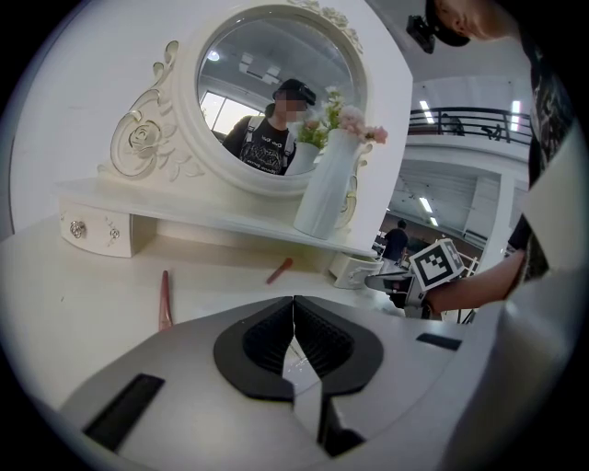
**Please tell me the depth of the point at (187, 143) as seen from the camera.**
0.197 m

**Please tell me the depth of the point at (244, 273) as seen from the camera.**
0.234 m

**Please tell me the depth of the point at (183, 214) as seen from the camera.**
0.150 m

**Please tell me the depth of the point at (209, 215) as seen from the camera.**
0.179 m

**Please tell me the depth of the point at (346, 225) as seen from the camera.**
0.463 m

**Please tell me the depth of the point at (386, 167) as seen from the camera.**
0.495 m

